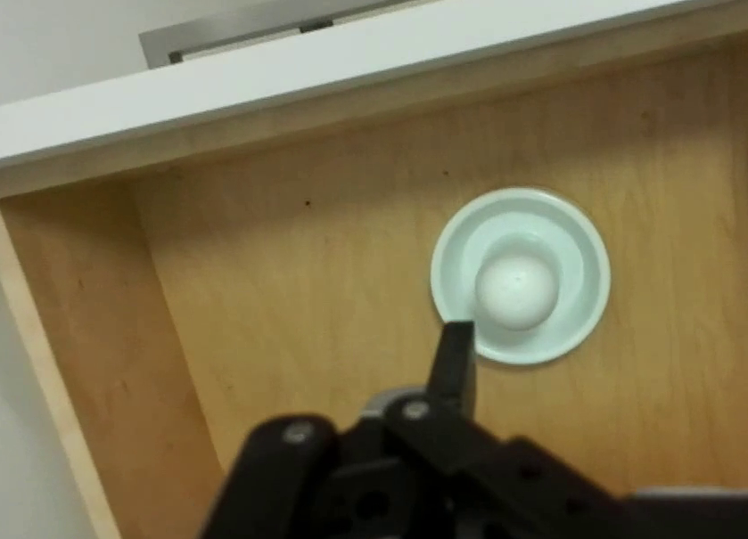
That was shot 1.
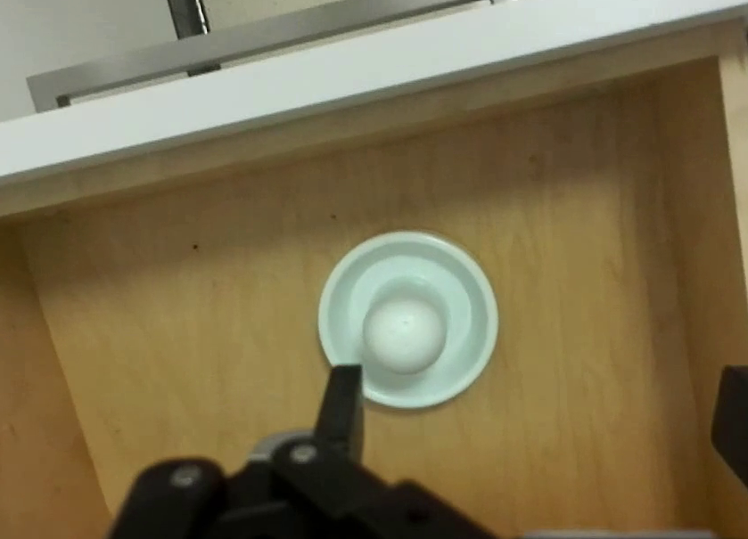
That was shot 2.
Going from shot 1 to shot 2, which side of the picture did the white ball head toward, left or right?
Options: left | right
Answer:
left
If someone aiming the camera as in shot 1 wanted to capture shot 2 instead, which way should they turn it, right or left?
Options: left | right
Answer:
right
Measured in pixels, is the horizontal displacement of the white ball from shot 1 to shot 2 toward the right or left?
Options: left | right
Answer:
left
